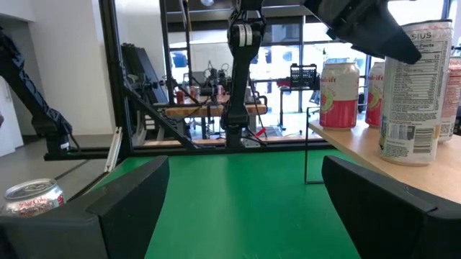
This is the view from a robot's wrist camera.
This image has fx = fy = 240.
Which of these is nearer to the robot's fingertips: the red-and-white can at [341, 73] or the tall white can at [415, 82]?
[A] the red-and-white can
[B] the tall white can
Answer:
[B]
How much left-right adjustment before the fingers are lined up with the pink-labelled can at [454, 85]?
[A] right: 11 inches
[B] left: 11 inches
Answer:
[A]
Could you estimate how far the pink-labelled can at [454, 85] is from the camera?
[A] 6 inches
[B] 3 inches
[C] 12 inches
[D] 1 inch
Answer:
[C]
